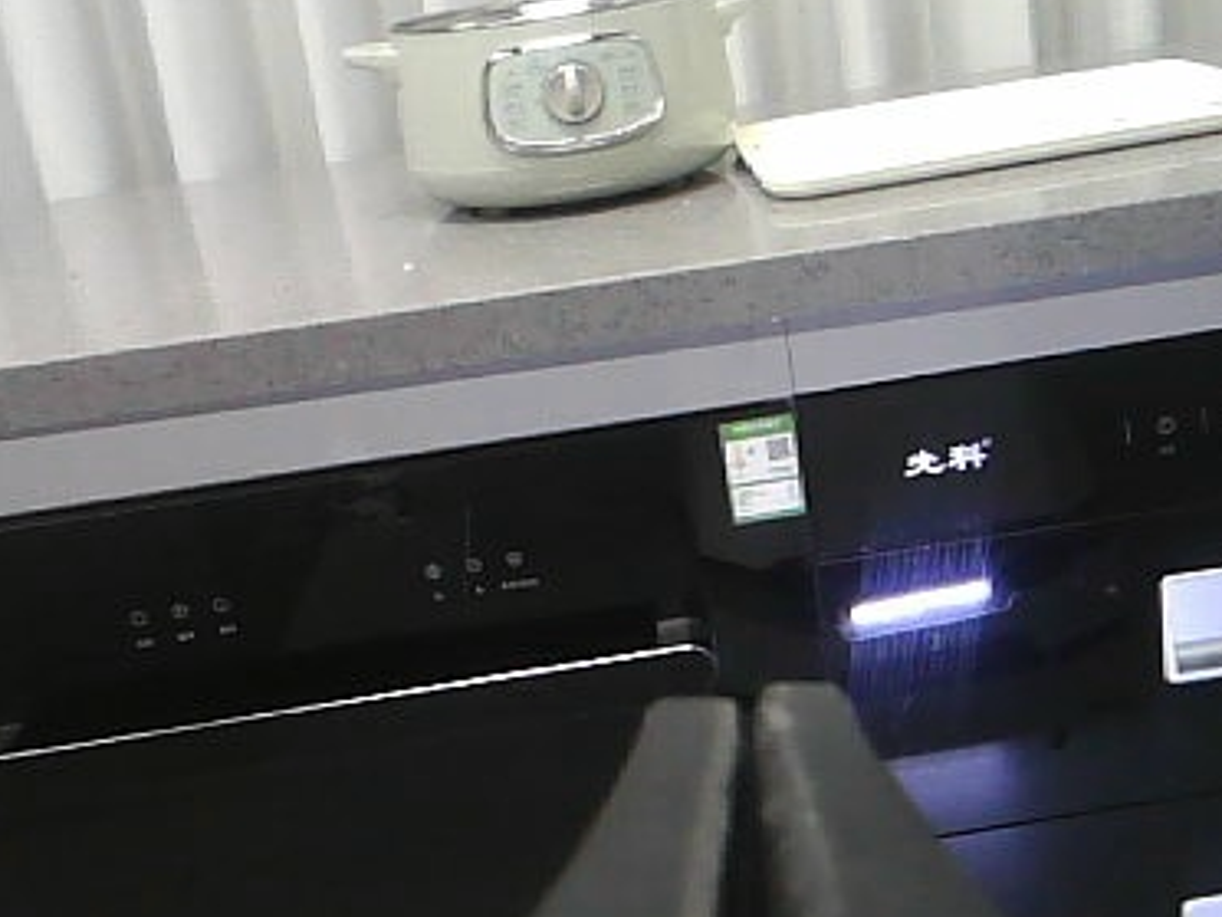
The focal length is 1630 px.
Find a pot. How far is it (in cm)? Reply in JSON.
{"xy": [569, 96], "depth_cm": 106.1}
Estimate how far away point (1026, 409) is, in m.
0.971
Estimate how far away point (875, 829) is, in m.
0.095
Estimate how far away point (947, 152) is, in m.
1.085
